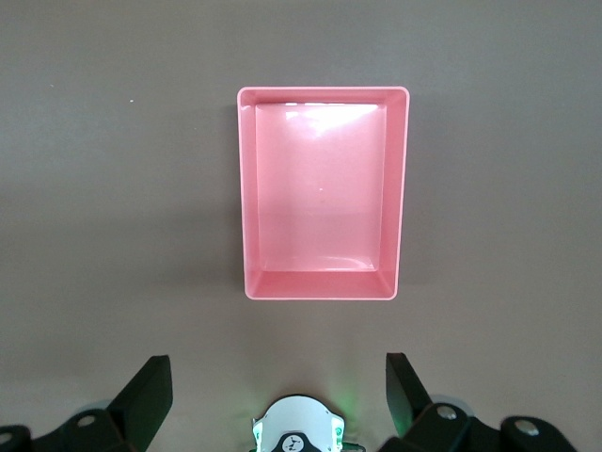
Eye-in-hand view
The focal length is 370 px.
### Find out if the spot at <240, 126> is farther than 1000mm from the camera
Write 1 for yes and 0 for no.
0

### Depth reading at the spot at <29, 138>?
623mm.

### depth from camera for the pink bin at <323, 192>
637mm.

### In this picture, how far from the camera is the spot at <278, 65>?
587mm.

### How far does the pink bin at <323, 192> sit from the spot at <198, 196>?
221mm.

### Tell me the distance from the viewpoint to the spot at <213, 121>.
610mm.

